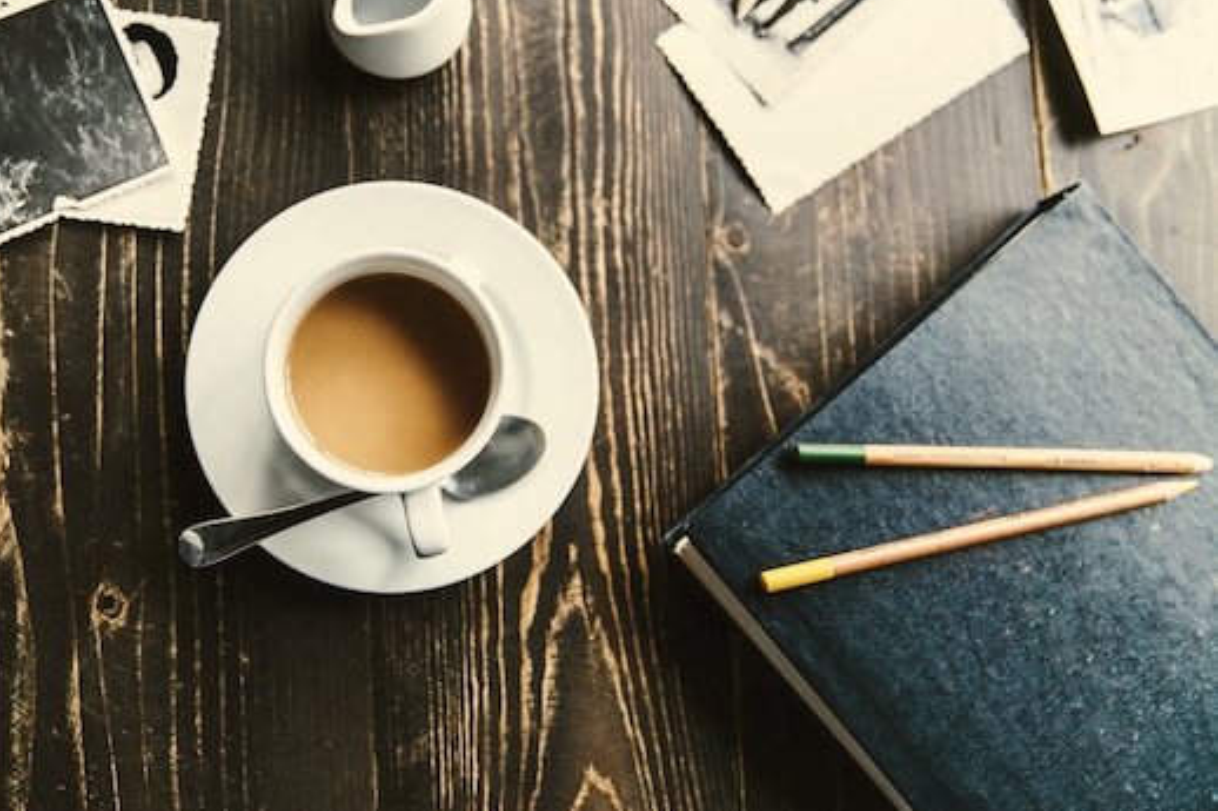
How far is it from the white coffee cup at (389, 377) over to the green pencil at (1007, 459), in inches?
9.3 inches
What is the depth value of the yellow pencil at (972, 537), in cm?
74.7 centimetres
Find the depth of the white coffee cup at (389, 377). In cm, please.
75.0 centimetres
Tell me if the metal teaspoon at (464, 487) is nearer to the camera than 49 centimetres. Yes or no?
No
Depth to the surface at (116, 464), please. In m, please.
0.779 metres
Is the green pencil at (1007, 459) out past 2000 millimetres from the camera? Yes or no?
No
